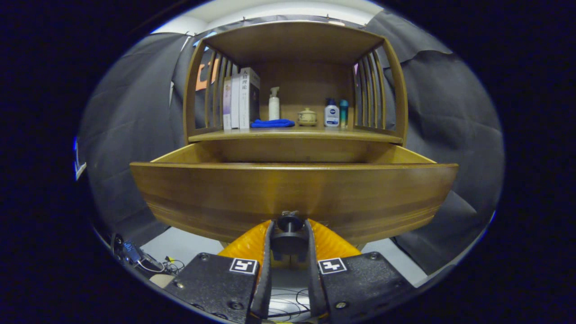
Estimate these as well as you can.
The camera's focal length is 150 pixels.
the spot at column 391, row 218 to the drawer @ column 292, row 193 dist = 14.7 cm
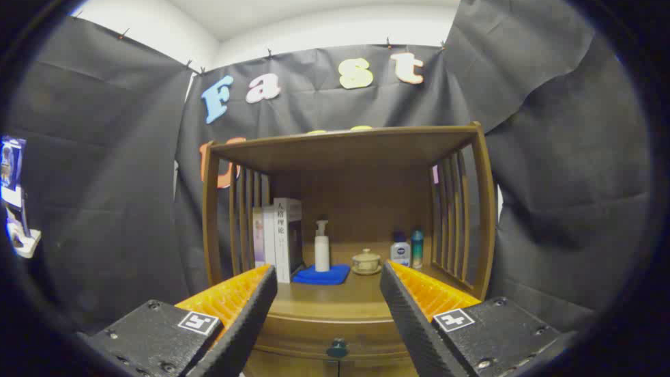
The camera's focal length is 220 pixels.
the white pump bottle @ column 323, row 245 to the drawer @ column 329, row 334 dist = 34.9 cm
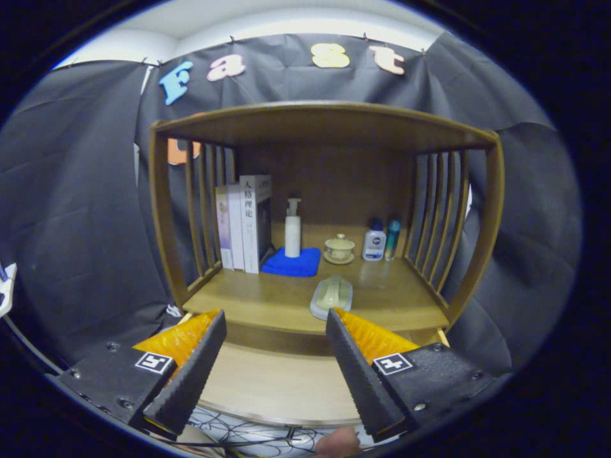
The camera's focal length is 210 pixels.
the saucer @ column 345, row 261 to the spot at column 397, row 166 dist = 35.1 cm
